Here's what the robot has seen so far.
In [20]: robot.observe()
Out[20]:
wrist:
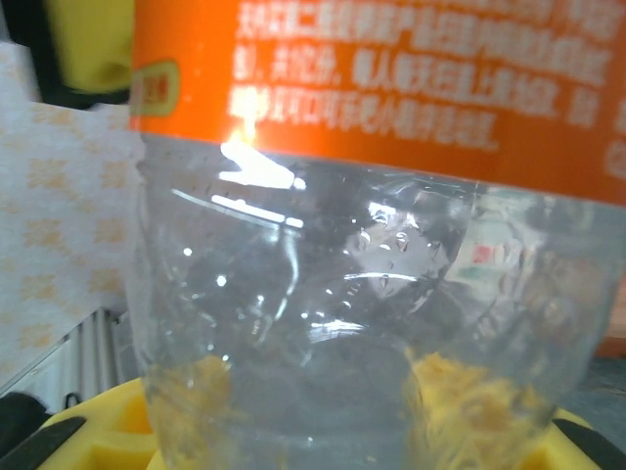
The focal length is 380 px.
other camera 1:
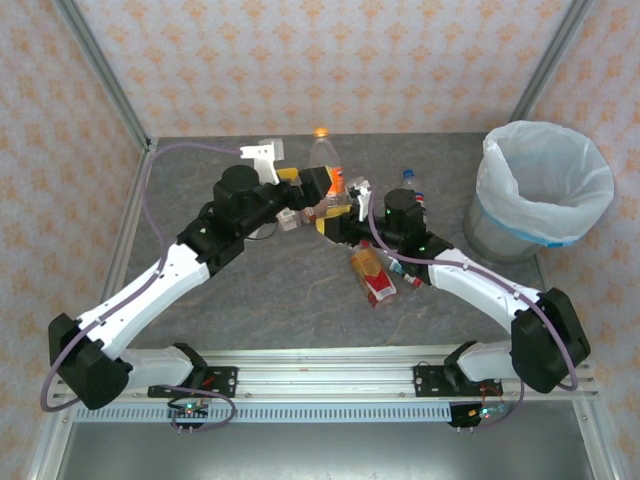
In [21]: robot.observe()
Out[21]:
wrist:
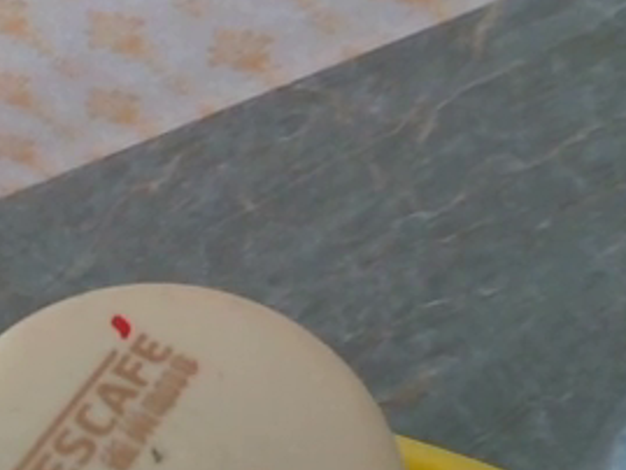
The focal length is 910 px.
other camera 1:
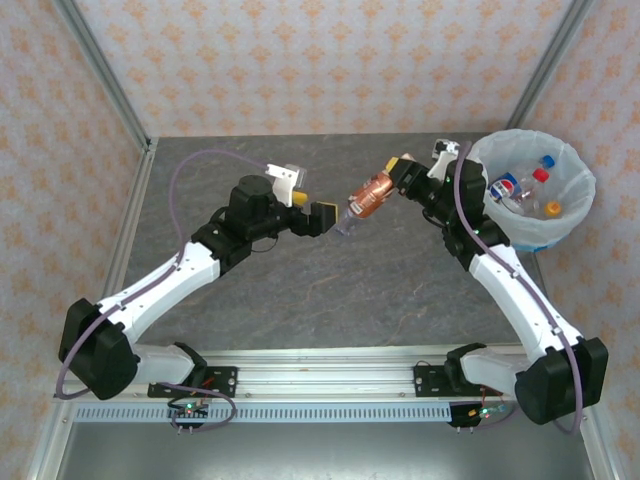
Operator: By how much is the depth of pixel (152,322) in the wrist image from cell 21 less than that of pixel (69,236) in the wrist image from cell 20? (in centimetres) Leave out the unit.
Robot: 53.1
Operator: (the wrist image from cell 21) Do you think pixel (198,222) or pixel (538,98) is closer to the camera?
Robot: pixel (538,98)
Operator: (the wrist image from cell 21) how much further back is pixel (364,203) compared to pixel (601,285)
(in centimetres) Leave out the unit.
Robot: 11.8
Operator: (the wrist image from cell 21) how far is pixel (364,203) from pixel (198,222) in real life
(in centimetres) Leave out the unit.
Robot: 14.4
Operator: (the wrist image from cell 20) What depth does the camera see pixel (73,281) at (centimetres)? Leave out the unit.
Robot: 62.9
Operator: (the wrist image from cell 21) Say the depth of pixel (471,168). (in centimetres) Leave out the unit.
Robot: 52.2
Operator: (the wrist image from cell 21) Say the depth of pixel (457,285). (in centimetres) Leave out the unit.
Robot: 49.1
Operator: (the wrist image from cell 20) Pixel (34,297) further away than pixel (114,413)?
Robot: yep
